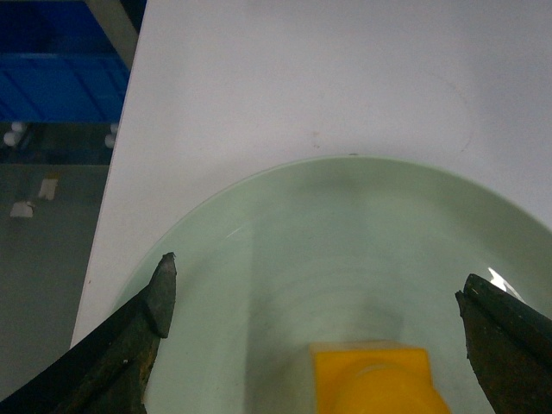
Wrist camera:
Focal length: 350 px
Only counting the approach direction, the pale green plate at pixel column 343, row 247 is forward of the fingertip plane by 38 mm.
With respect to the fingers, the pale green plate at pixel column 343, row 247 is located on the right.
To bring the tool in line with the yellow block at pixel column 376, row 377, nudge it right.
